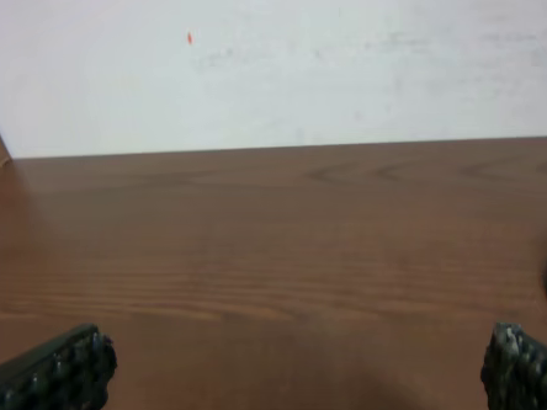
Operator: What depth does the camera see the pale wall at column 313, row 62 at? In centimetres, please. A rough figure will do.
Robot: Around 55 cm.
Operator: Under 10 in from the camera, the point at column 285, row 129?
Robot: No.
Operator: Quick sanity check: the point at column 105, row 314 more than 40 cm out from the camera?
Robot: No.
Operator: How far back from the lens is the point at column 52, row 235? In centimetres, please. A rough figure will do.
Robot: Around 47 cm.
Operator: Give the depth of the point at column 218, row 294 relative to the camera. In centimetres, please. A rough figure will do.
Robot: Around 35 cm.
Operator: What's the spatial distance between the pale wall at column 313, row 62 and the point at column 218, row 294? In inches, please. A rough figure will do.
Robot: Around 14 in.
